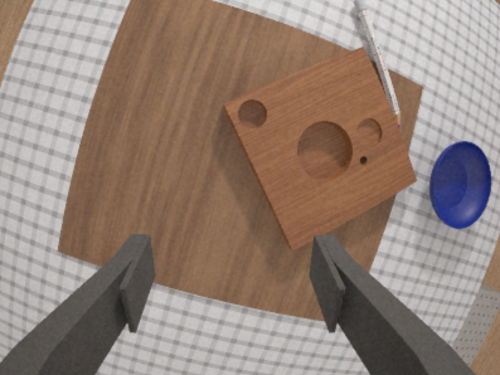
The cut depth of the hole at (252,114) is 10mm.
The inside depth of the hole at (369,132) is 4mm.
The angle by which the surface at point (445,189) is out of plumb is 90 deg.
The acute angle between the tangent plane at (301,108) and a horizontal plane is 0 deg.
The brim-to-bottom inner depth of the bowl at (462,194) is 24mm.
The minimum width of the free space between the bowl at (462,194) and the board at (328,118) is 17mm.
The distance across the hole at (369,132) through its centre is 28mm.
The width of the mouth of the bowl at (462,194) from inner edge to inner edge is 95mm.
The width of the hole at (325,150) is 54mm.
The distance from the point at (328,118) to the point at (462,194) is 203mm.
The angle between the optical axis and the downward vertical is 10 deg.
